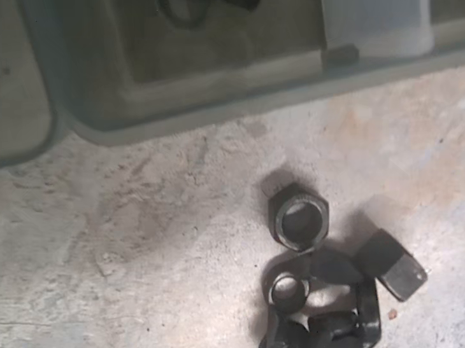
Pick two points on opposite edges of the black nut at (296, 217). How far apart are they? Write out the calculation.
Real size ≈ 2.0 cm
Edge pixels: (270, 200), (325, 236)
Apparent size = √((325 - 270)² + (236 - 200)²) = 66 px
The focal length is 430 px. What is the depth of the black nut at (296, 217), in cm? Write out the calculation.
Distance from the camera = focal length × real size / apparent size = 430 × 2.0 / 66 = 13.0 cm
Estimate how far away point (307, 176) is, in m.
0.139
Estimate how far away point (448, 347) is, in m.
0.165
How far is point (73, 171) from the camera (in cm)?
12.9
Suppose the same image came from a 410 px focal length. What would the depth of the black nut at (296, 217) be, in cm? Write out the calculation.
Distance from the camera = focal length × real size / apparent size = 410 × 2.0 / 66 = 12.4 cm
